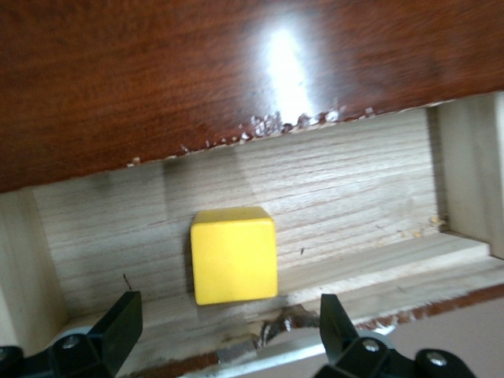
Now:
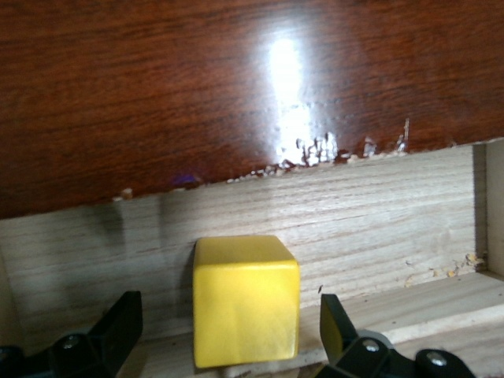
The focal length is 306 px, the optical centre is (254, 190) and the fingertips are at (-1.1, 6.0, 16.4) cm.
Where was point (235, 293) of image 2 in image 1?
[224, 244]
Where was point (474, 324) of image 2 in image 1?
[429, 269]
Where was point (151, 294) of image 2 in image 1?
[161, 259]
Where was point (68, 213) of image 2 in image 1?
[96, 185]
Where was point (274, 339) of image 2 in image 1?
[257, 281]
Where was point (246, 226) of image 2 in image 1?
[236, 199]
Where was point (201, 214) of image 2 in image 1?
[198, 191]
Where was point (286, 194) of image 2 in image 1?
[267, 172]
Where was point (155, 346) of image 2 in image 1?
[167, 301]
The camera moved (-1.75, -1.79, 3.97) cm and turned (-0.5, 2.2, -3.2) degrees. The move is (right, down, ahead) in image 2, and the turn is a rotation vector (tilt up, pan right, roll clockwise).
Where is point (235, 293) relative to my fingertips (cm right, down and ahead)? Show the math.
Same point in image 1: (224, 244)
Lens distortion: small
Without the rotation = (224, 244) rotated by (0.5, -2.2, 3.2) degrees = (209, 239)
Parallax in y = 239 - 293 = -54 px
Pixels from centre = 239 - 190 = 49 px
Depth = (focal length × move down - pixels from centre × move ahead) / parallax = (306 × (-1.79) - 49 × 3.97) / (-54) = (-547.74 - 194.53) / (-54) = -742.27 / (-54) = 13.7 cm
Right of the camera = (x - centre x) × depth / focal length = (235 - 254) × 13.7 / 306 = -0.9 cm
Down from the camera = (y - centre y) × depth / focal length = (293 - 190) × 13.7 / 306 = 4.6 cm
From the fingertips = (right, down, depth) - fingertips = (-0.9, 4.6, 13.7) - (-1.1, 6.0, 16.4) = (0.2, -1.4, -2.7) cm
Between the fingers? maybe
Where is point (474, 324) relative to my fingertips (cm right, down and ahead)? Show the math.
Same point in image 1: (429, 269)
Lens distortion: small
Without the rotation = (429, 269) rotated by (0.5, -2.2, 3.2) degrees = (409, 274)
Parallax in x = 409 - 474 = -65 px
Pixels from centre = 409 - 254 = 155 px
Depth = (focal length × move right - pixels from centre × move ahead) / parallax = (306 × (-1.75) - 155 × 3.97) / (-65) = (-535.5 - 615.35) / (-65) = -1150.85 / (-65) = 17.7 cm
Right of the camera ≈ 12.9 cm
Down from the camera ≈ 7.9 cm
From the fingertips = (right, down, depth) - fingertips = (12.9, 7.9, 17.7) - (-1.1, 6.0, 16.4) = (14.0, 1.9, 1.3) cm
Between the fingers? no
